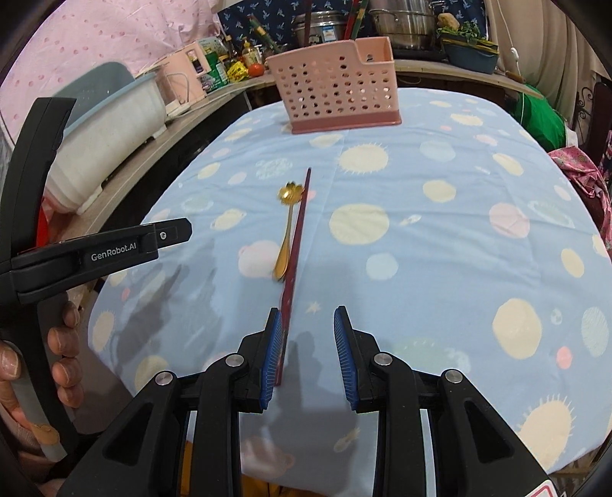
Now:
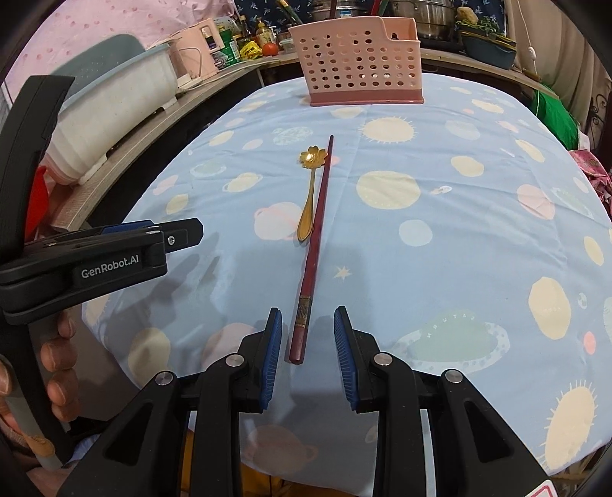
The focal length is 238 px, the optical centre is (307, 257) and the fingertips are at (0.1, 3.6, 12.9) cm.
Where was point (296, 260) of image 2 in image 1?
[274, 296]
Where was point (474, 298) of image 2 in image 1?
[436, 325]
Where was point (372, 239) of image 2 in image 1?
[341, 275]
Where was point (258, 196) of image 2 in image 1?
[241, 234]
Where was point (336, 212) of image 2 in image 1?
[310, 249]
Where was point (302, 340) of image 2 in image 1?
[279, 368]
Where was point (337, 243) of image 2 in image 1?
[310, 280]
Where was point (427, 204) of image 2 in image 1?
[395, 236]
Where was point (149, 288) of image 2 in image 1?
[147, 316]
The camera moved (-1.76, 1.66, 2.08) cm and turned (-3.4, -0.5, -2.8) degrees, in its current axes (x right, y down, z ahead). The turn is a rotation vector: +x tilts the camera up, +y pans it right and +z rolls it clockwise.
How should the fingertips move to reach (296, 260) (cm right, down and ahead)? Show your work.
In image 1: (274, 296)
Lens distortion: small
With the camera's turn undone = (274, 296) rotated by (3.4, 0.5, 2.8) degrees = (275, 280)
Disparity in x = 275 − 296 = -21 px
Pixels from centre = 275 − 307 = -32 px
Depth = (focal length × move right − pixels from centre × move ahead) ÷ disparity = (238 × (-1.76) − (-32) × 2.08) ÷ (-21) = (-418.88 − (-66.56)) ÷ (-21) = -352.32 ÷ (-21) = 16.8 cm
Right of the camera = (x − centre x) × depth ÷ focal length = (296 − 307) × 16.8 ÷ 238 = -0.8 cm
Down from the camera = (y − centre y) × depth ÷ focal length = (260 − 257) × 16.8 ÷ 238 = 0.2 cm
Offset = (right, down, depth) − fingertips = (-0.8, 0.2, 16.8) − (0.1, 3.6, 12.9) = (-0.9, -3.4, 3.9) cm
Is that point where the fingertips would close? no
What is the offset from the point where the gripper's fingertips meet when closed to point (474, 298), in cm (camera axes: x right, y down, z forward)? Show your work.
In image 1: (436, 325)
Lens distortion: too large to triangulate
Depth by eye ≈ 11.8 cm
Right of the camera ≈ 10.3 cm
Down from the camera ≈ 2.5 cm
Offset = (right, down, depth) − fingertips = (10.3, 2.5, 11.8) − (0.1, 3.6, 12.9) = (10.2, -1.1, -1.1) cm
Is that point where the fingertips would close? no
